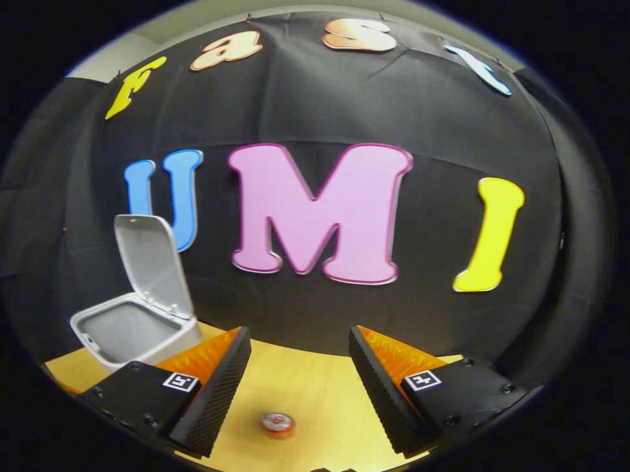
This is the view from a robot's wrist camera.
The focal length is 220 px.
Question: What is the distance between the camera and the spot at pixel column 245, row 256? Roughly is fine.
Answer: 0.46 metres

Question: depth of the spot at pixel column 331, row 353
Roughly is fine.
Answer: 0.52 metres

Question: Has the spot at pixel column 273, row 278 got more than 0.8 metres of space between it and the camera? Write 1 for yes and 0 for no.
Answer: 0

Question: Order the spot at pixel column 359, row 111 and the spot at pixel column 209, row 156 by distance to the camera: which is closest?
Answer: the spot at pixel column 359, row 111

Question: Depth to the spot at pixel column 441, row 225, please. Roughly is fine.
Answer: 0.37 metres

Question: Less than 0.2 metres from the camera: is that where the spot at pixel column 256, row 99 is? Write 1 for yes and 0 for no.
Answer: 0

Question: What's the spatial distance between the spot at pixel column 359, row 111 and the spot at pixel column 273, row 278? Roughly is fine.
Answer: 0.45 metres

